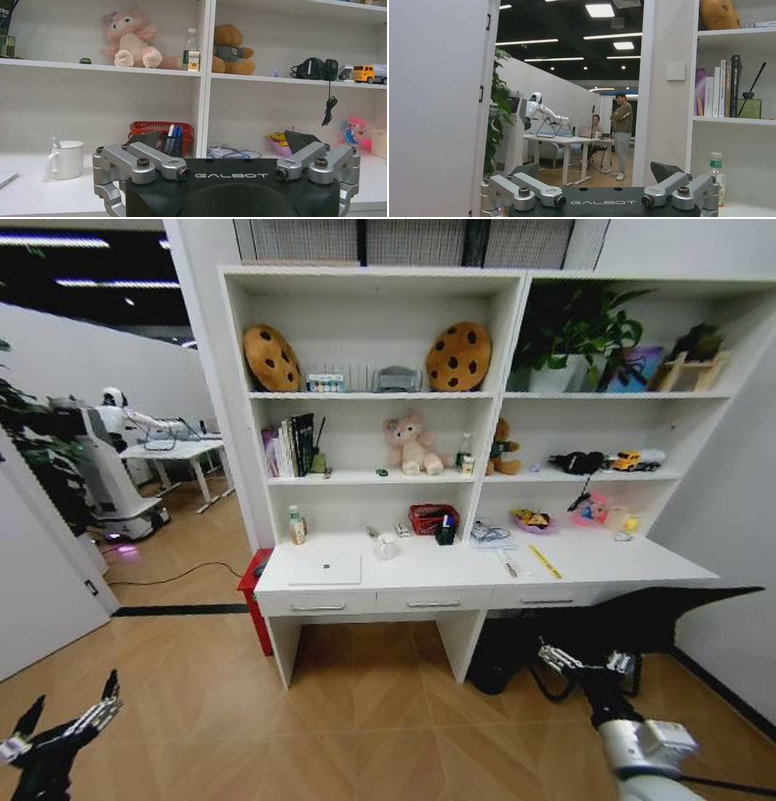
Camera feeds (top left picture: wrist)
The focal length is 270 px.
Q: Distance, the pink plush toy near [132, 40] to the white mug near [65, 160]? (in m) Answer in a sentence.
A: The straight-line distance between the pink plush toy near [132, 40] and the white mug near [65, 160] is 0.497 meters.
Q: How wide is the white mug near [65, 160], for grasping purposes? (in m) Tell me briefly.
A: The width of the white mug near [65, 160] is 0.095 meters.
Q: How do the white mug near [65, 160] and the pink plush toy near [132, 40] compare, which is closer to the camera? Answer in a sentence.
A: For the white mug near [65, 160] versus the pink plush toy near [132, 40], closer to the camera is the white mug.
